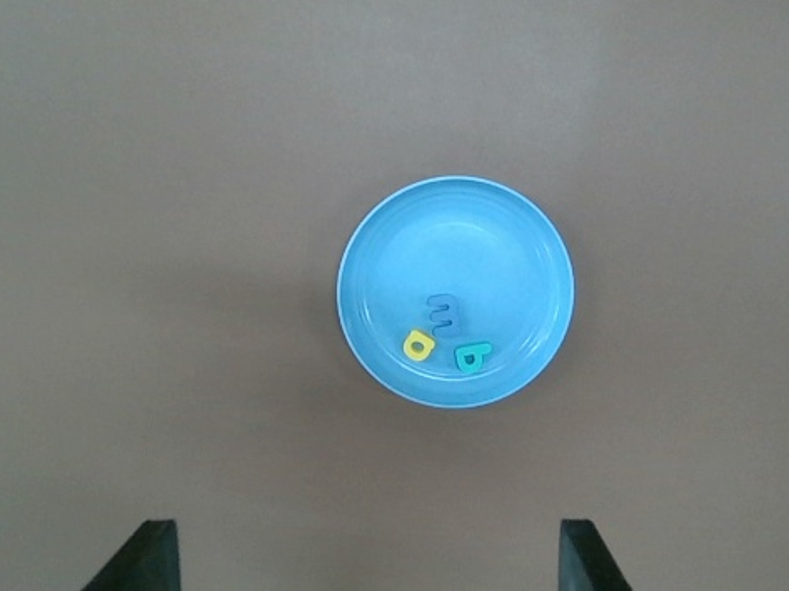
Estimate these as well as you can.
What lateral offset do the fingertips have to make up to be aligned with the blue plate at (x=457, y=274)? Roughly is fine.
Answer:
5 centimetres to the right
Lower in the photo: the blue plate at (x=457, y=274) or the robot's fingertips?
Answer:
the robot's fingertips
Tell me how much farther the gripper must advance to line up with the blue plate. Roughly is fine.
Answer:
40 centimetres
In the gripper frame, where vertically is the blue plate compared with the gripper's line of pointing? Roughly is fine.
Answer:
4 centimetres up
